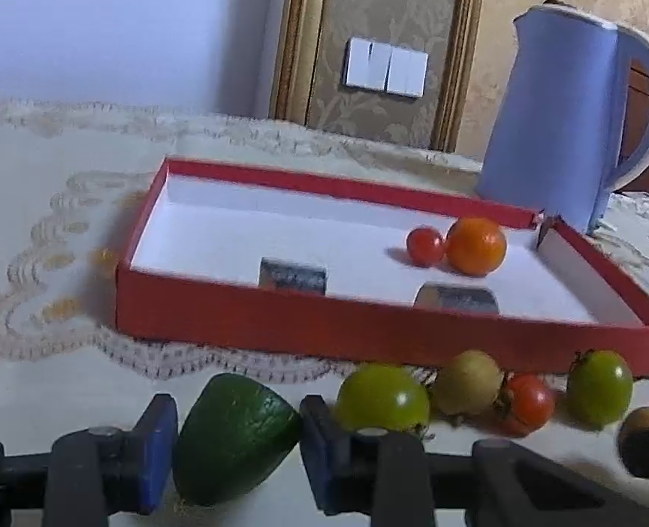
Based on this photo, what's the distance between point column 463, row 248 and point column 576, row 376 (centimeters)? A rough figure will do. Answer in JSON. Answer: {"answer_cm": 14}
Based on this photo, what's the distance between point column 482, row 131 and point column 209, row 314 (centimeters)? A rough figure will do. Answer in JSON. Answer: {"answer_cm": 111}
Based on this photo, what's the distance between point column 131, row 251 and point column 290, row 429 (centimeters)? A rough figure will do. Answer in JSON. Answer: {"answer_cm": 15}
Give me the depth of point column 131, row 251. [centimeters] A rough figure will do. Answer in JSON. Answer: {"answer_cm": 25}
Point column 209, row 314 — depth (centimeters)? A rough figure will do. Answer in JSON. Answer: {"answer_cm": 23}
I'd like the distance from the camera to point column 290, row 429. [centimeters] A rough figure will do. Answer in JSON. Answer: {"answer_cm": 14}
